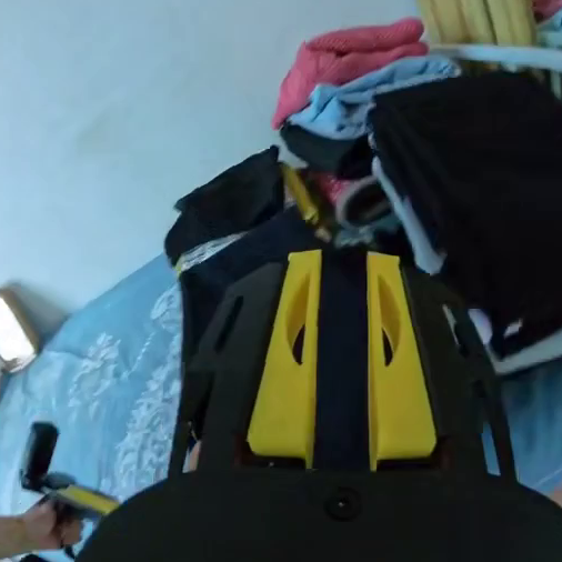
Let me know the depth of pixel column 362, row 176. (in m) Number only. 0.562
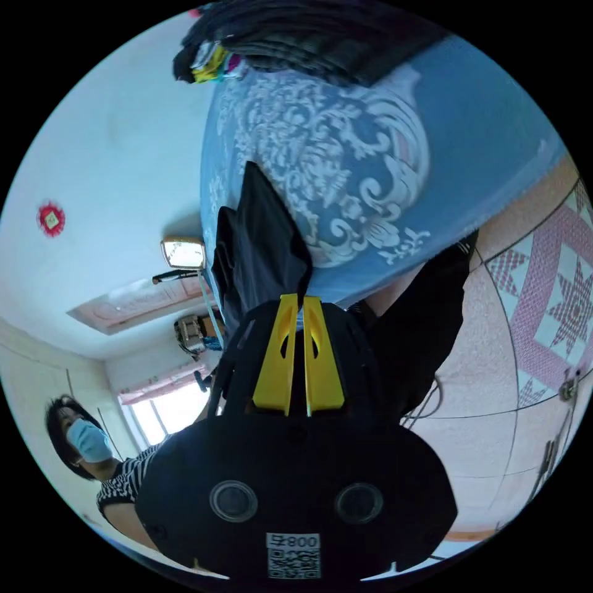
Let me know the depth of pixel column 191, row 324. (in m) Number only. 2.363
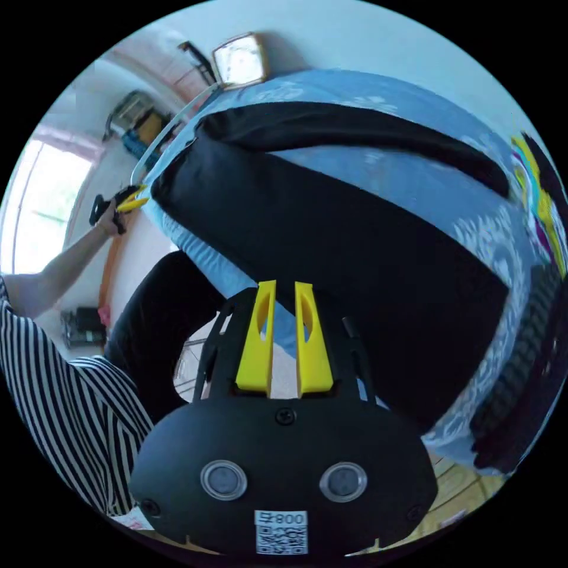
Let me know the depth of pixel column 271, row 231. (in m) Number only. 0.289
